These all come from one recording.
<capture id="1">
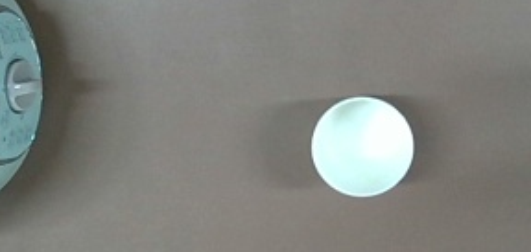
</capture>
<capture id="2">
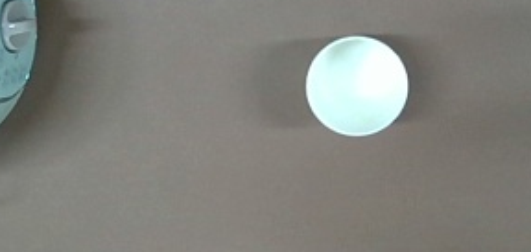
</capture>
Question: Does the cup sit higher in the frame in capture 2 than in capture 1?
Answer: yes

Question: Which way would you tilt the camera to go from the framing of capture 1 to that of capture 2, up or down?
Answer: down

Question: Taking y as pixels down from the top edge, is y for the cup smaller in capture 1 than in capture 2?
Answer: no

